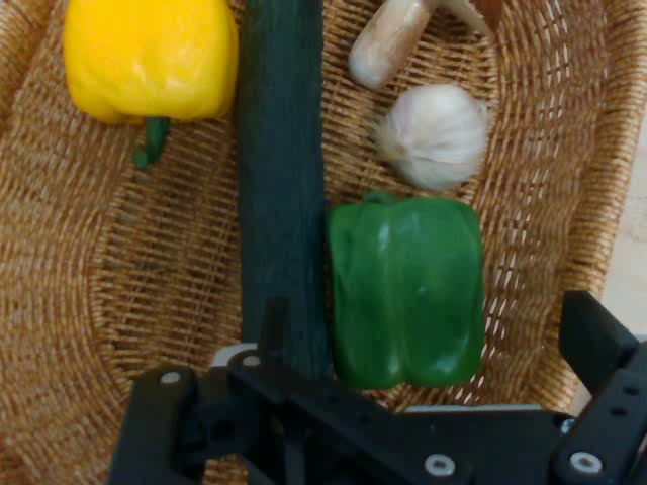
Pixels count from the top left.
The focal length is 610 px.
Prompt: So how far away from us is point x=94, y=420 in this picture, in cm? Reply in plain English.
Response: Somewhere near 28.1 centimetres.

Prompt: Which has the larger depth value, point x=621, y=240 or the long dark green cucumber @ x=280, y=182? Reply in plain English.
Response: Point x=621, y=240 is the farther one.

Prompt: What's the distance from my viewpoint to the green bell pepper @ x=406, y=291, in cm? Reply in plain English.
Response: 23.5 centimetres.

Prompt: Identify whichever of point x=340, y=152 and point x=455, y=240 lies farther from the camera. Reply in plain English.
Response: Point x=340, y=152 is deeper.

Prompt: what is distance of point x=542, y=192 to the camera
(in cm) Reply in plain English.
Response: 28.1 centimetres or so.

Prompt: So how far away from us is point x=565, y=57 in this picture, in cm? Reply in plain English.
Response: 28.7 centimetres or so.

Prompt: Estimate the true distance between the long dark green cucumber @ x=280, y=182 and the green bell pepper @ x=406, y=291. (in cm) Reply in plain English.
Response: I get 7.2 centimetres.

Prompt: the depth at point x=37, y=228, in cm? Reply in plain English.
Response: It's roughly 29.4 centimetres from the lens.

